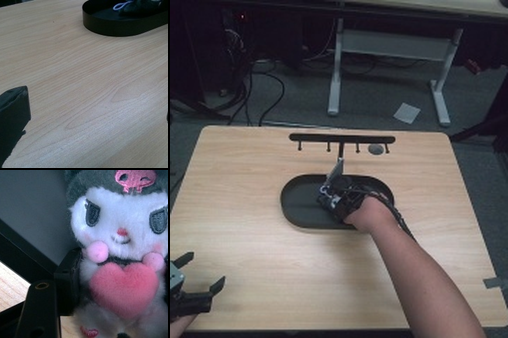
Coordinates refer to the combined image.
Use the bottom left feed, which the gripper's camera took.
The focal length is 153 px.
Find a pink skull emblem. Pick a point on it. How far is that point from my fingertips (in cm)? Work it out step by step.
Where the fingertips would meet: pixel (118, 262), depth ≈ 11.2 cm
Pink skull emblem: pixel (135, 179), depth ≈ 6.6 cm
Ahead = object depth - fingertip depth = 6.6 - 11.2 = -4.6 cm
Right of the fingertips ≈ 0.4 cm
Down from the fingertips ≈ -3.9 cm
Distance = √(ahead² + right² + down²) = √((-4.6)² + 0.4² + (-3.9)²) = 6.0 cm
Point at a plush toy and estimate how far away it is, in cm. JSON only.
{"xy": [130, 240], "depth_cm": 7.4}
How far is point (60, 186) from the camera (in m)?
0.11
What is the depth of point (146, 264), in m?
0.08
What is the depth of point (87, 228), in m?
0.08
